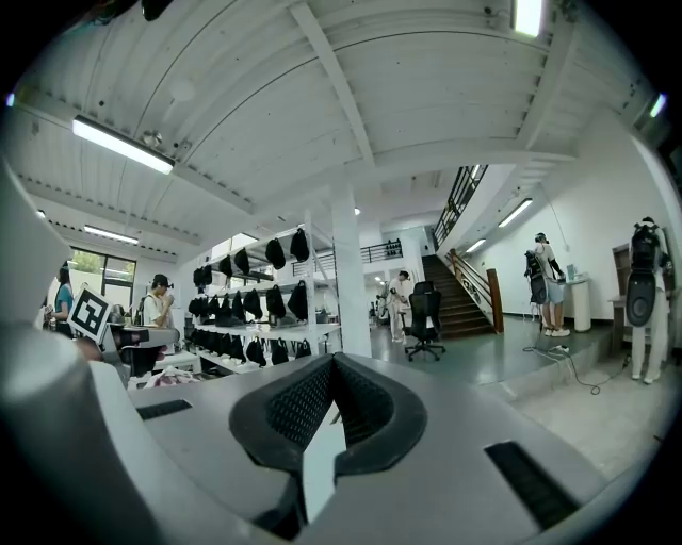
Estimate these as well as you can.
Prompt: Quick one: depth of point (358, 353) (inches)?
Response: 54 inches

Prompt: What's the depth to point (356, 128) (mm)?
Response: 1138 millimetres

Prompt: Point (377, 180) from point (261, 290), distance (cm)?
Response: 170 centimetres

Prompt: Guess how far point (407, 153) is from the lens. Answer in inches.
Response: 58 inches

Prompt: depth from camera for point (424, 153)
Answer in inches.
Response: 55 inches

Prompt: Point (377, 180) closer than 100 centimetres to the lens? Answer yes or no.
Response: No

